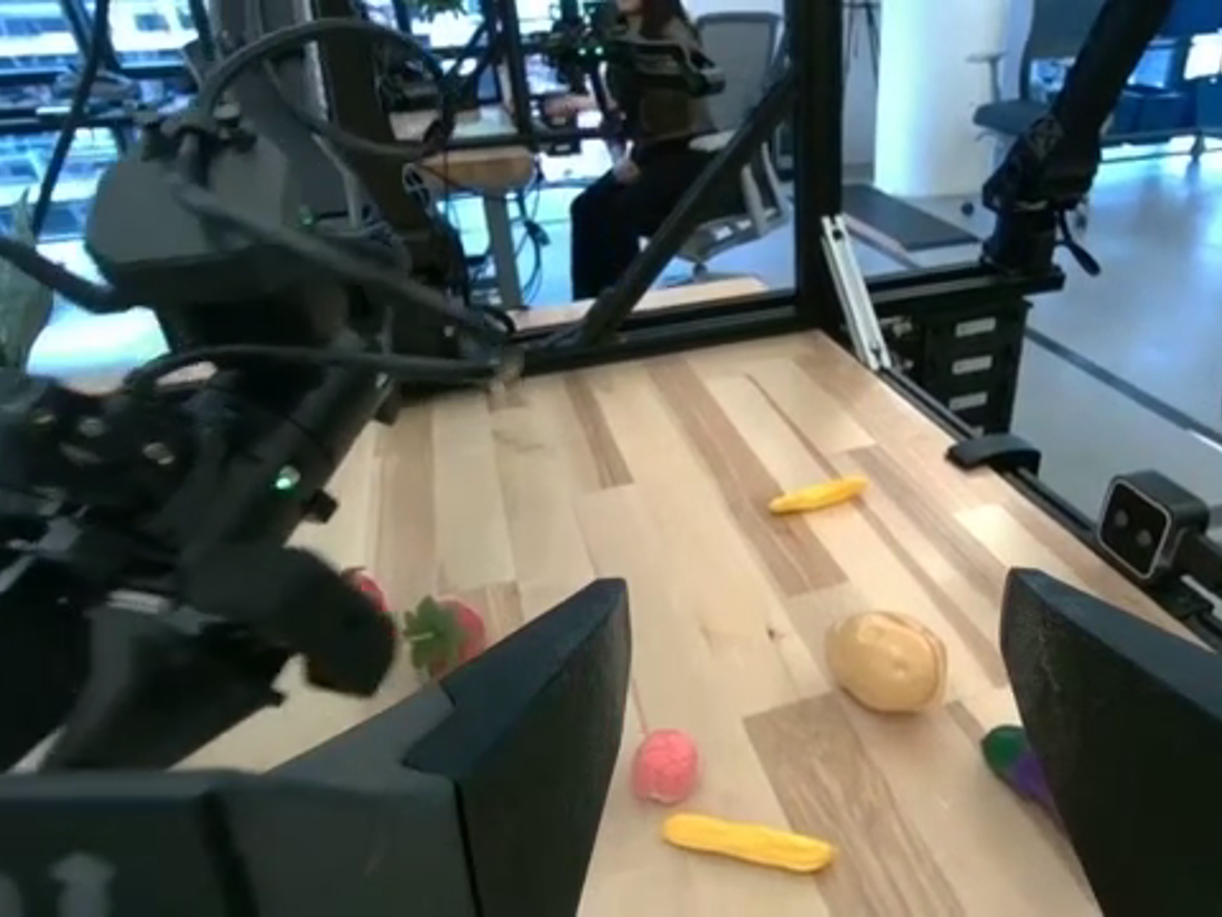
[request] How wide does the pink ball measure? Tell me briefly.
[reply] The width of the pink ball is 0.026 m.
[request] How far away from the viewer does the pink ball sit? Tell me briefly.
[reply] Seen from the camera, the pink ball lies at a depth of 0.338 m.
